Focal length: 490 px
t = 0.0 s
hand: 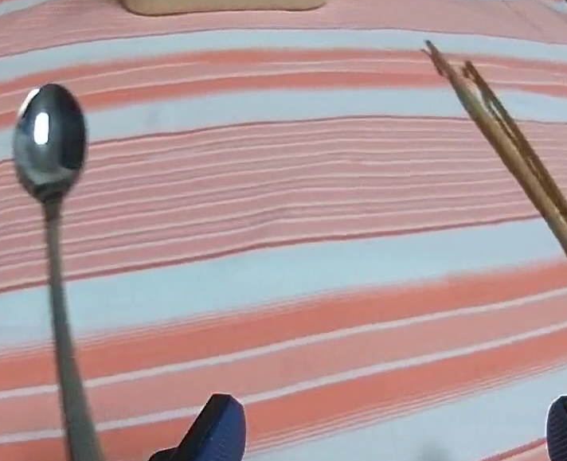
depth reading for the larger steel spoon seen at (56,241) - 199 millimeters
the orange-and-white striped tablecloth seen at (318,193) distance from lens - 227 millimeters
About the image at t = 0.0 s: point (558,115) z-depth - 300 millimeters
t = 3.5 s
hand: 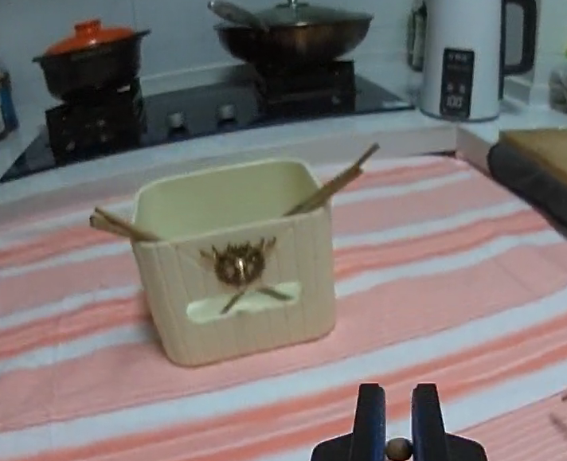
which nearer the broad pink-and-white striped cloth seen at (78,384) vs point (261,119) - the broad pink-and-white striped cloth seen at (78,384)
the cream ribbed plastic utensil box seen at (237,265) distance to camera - 373 millimeters
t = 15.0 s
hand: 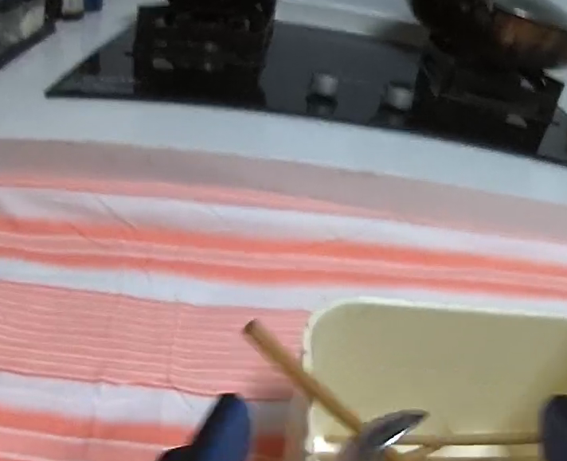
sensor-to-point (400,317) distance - 219 millimeters
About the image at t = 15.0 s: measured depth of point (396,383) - 239 millimeters
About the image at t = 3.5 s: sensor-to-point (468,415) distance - 329 millimeters
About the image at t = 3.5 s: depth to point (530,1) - 674 millimeters
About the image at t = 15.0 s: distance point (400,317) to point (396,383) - 43 millimeters
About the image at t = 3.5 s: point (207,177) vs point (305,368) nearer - point (305,368)
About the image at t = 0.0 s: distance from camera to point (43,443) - 146 millimeters
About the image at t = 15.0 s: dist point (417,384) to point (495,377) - 43 millimeters
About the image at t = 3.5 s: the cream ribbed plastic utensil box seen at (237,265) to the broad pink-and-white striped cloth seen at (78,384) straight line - 190 millimeters
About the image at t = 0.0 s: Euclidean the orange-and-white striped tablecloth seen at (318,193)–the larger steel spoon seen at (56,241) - 121 millimeters
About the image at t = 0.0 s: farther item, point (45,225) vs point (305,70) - point (305,70)
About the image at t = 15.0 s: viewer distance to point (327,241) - 431 millimeters
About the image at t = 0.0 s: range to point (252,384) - 167 millimeters
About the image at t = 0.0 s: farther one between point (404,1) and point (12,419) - point (404,1)
